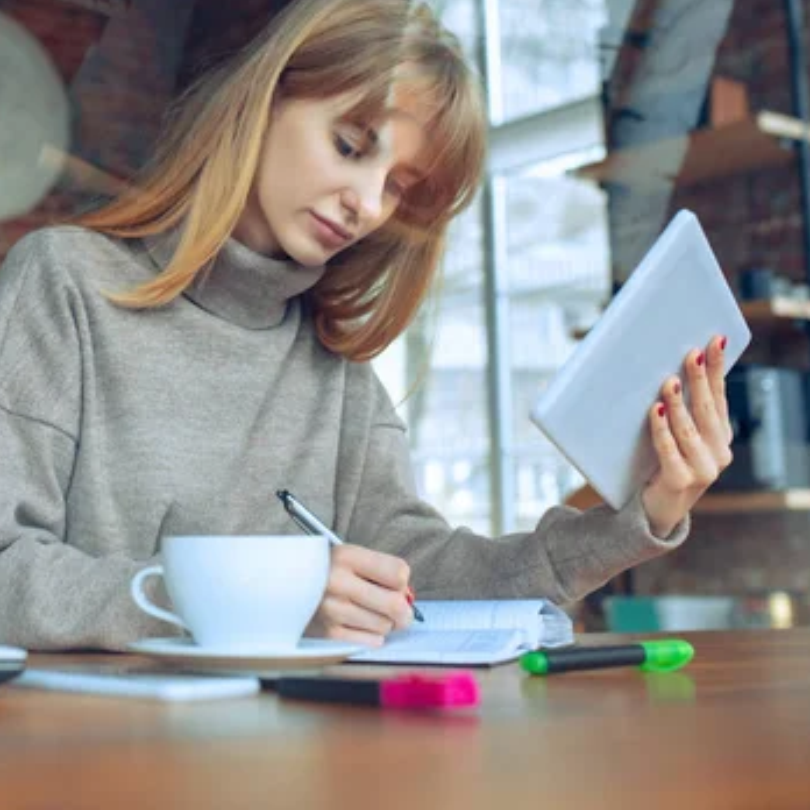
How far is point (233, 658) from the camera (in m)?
0.652
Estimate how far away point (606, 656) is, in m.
0.725
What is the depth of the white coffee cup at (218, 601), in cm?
68.1
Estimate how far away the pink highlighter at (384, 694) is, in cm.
52.0
